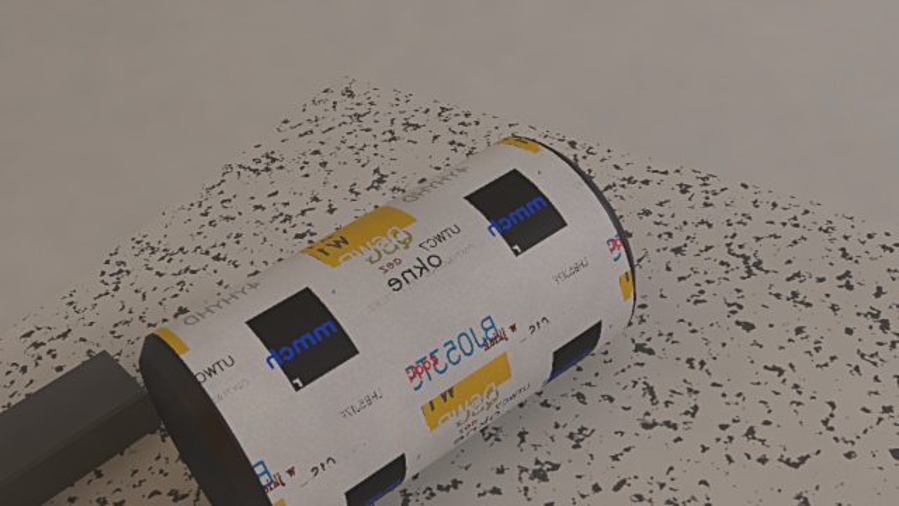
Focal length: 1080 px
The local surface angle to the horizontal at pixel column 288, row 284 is 5°.
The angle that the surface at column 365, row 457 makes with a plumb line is 9°.
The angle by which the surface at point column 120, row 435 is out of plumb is 0°.
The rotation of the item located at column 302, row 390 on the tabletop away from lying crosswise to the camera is 38°.
